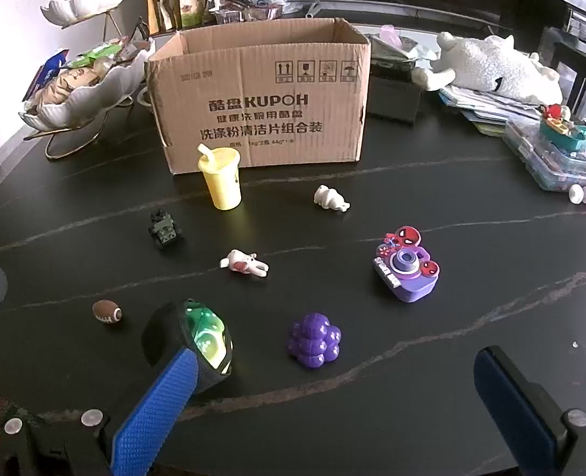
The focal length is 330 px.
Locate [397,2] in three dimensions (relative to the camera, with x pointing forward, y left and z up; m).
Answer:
(1.308, -0.484, 1.211)

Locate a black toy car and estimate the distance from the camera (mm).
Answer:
(165, 230), 300 mm

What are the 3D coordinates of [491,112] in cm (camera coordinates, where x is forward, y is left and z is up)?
(44.9, -32.3, 21.6)

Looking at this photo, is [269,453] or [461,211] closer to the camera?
[269,453]

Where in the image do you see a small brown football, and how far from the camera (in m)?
(108, 311), 0.245 m

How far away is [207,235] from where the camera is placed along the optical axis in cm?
31.9

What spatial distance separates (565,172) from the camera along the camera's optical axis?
0.323 meters

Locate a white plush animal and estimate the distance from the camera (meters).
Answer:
(496, 64), 0.441 meters

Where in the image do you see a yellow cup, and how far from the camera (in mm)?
[220,178], 307 mm

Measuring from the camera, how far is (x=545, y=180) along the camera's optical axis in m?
0.341

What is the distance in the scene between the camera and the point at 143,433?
0.071 m

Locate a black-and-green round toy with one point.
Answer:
(189, 344)

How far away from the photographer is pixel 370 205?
13.22 inches

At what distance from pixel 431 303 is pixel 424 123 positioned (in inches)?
12.72

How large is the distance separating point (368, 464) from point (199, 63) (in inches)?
14.36

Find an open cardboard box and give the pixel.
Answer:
[259,96]

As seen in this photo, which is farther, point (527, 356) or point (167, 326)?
point (527, 356)

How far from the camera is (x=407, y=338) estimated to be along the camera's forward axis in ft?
0.763

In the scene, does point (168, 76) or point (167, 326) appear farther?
point (168, 76)

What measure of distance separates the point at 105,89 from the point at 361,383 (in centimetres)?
50.7

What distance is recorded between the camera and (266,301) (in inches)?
10.44

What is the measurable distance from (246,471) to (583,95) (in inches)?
86.37

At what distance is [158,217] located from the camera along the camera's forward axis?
0.978ft
